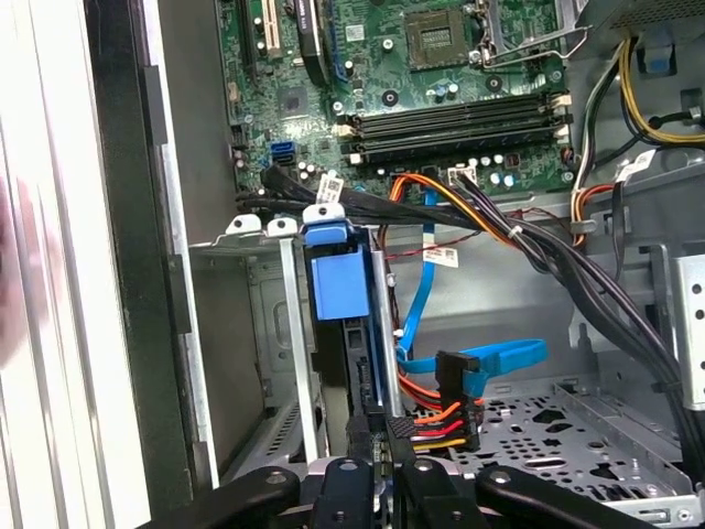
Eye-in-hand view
The motherboard @ x=441, y=66 vs the surface at x=281, y=503: is the first one farther from the camera? Yes or no?
Answer:
yes
Could you tell me how far apart the motherboard @ x=441, y=66 and the surface at x=682, y=143 really are?
Answer:
16.2 centimetres or so.
The surface at x=512, y=75 is how far from the camera?
Answer:
Looks like 31.2 centimetres.
Looking at this photo, what's the depth of the surface at x=556, y=358?
Answer:
Roughly 33.1 centimetres from the viewpoint.
Is the surface at x=247, y=164 at a shallower depth than the surface at x=579, y=335? Yes or no?
Answer:
no
Compute the depth of the surface at x=682, y=143 in camera coordinates.
Answer:
Somewhere near 26.4 centimetres.
